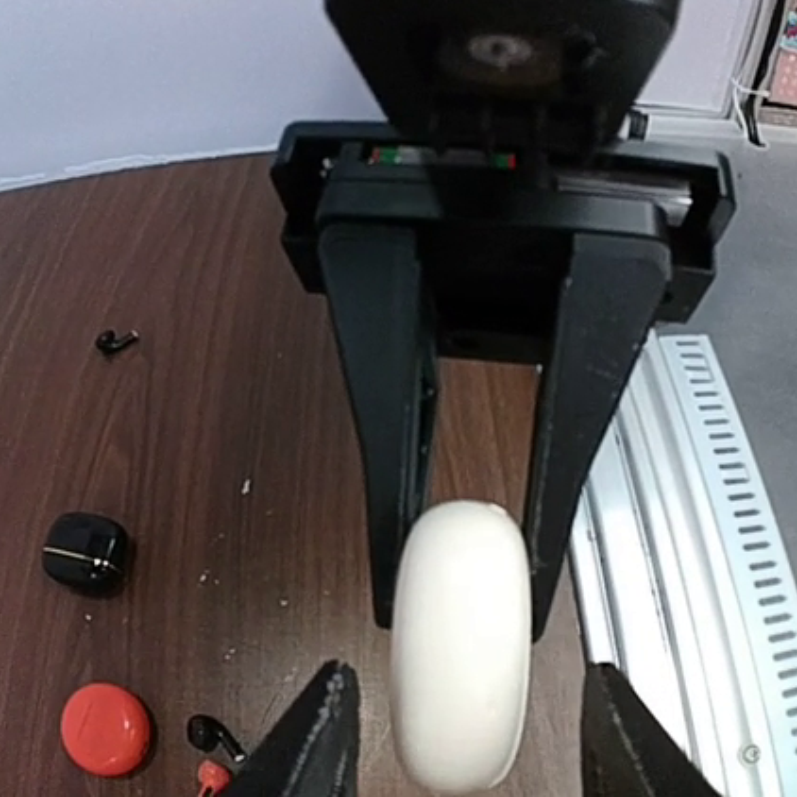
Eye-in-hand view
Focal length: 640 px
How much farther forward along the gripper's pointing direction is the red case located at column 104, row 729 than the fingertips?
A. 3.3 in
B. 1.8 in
A. 3.3 in
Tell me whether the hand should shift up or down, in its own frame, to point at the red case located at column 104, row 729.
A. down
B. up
A. down
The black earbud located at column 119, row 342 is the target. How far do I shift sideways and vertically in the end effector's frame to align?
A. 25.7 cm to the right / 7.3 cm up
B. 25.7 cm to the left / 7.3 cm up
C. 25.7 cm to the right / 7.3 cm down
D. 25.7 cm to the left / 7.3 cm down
D. 25.7 cm to the left / 7.3 cm down
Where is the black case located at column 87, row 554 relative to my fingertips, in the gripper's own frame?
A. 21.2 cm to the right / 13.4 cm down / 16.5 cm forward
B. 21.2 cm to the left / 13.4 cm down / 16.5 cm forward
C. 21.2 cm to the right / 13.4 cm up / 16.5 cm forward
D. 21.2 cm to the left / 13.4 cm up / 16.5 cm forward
B. 21.2 cm to the left / 13.4 cm down / 16.5 cm forward
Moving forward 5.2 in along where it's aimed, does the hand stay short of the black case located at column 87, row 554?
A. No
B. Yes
B. Yes
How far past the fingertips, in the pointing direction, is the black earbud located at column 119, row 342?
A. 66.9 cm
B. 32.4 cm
B. 32.4 cm
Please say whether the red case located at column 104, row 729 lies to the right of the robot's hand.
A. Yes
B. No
B. No
